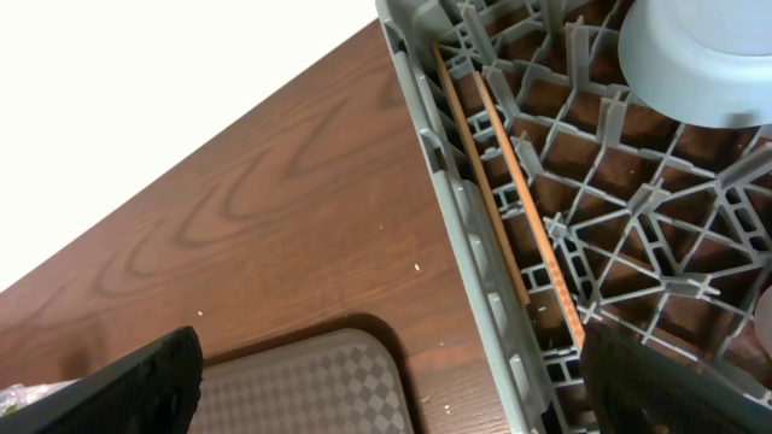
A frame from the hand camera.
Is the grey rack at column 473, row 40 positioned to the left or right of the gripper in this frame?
Going by the photo, right.
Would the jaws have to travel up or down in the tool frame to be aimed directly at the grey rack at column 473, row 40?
It's up.
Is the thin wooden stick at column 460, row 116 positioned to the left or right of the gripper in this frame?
Going by the photo, right.
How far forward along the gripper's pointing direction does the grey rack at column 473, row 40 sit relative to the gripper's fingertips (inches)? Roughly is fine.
Roughly 10 in.
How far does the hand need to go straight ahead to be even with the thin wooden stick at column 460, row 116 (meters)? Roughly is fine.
Roughly 0.27 m ahead of the tips.
